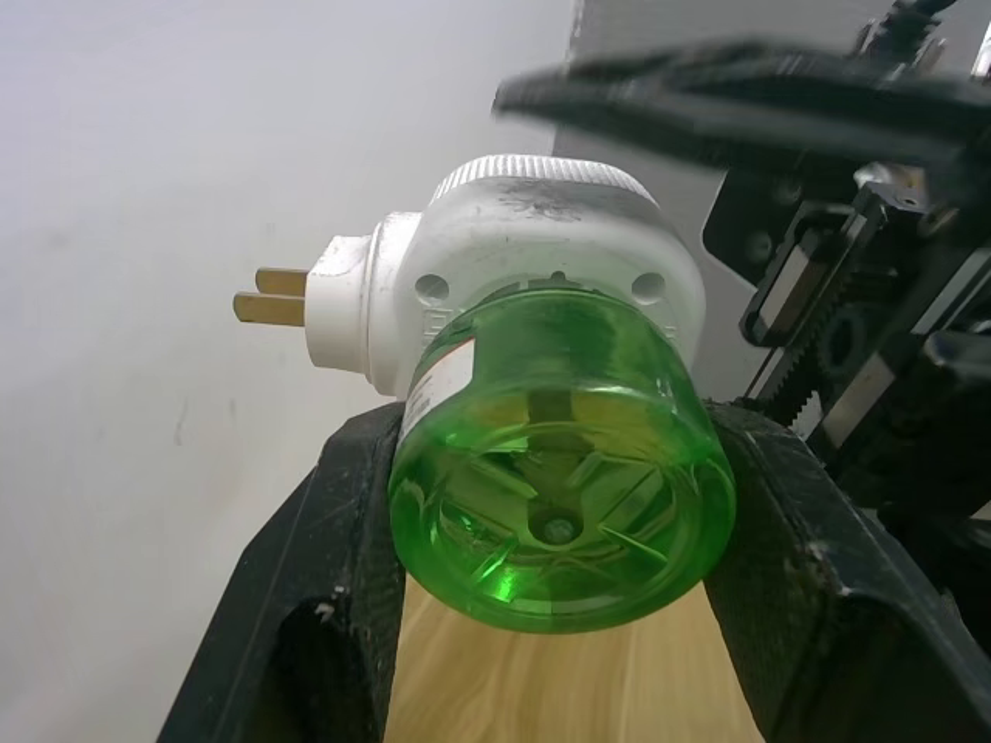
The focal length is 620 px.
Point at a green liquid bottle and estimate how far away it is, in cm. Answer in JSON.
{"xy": [562, 499], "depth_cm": 7.2}
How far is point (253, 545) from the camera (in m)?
0.065
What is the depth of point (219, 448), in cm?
25.3
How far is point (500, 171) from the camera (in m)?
0.101
